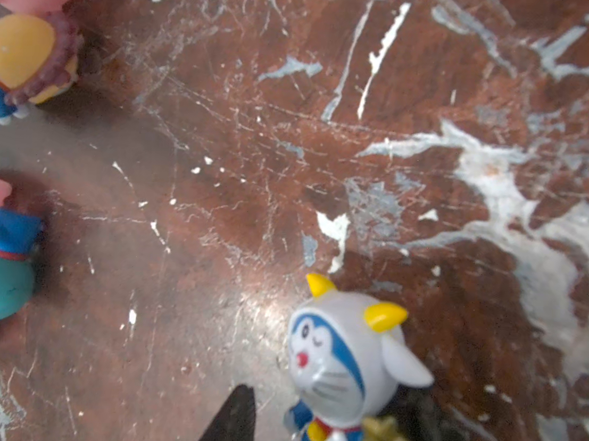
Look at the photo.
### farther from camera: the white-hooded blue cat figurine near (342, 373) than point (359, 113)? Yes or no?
No.

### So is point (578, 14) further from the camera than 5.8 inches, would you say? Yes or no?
No.

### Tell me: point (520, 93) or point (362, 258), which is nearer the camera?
Point (520, 93).

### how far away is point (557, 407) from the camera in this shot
Around 3.3 inches.

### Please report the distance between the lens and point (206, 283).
Around 5.1 inches.

